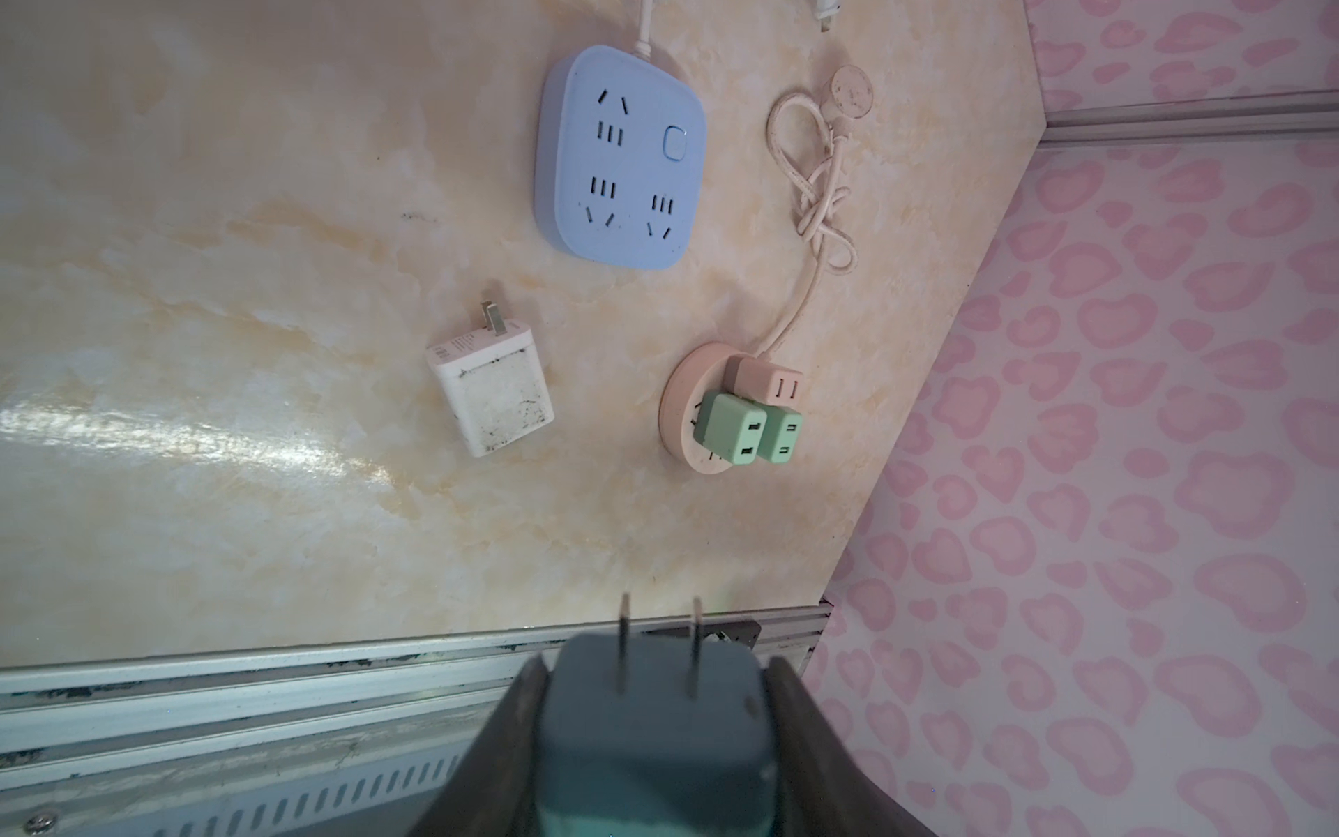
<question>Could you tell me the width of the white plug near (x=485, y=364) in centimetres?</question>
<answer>5.1</answer>
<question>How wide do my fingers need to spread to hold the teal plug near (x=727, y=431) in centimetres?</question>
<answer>5.0</answer>
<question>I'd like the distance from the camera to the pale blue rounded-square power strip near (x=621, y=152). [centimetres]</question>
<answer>25.4</answer>
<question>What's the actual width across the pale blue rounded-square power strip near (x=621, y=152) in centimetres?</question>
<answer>9.9</answer>
